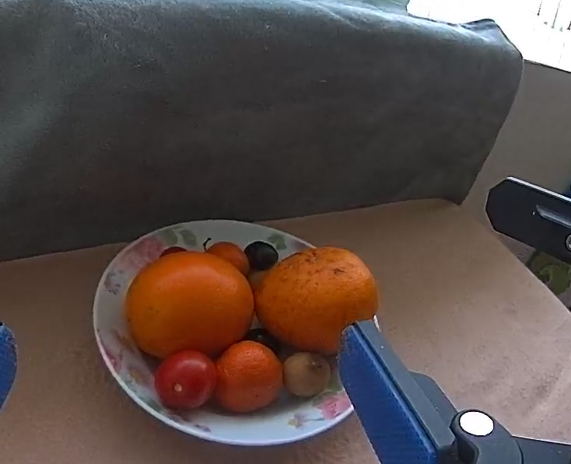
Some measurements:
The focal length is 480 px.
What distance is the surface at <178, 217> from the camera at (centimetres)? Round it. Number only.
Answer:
34
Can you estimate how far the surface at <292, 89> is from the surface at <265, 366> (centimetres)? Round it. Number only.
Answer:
18
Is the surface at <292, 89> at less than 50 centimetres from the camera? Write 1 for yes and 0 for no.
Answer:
1
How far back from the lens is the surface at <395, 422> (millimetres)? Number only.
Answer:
91
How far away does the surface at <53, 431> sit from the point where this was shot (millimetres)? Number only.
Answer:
218
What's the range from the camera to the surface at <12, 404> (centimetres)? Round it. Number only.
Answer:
22
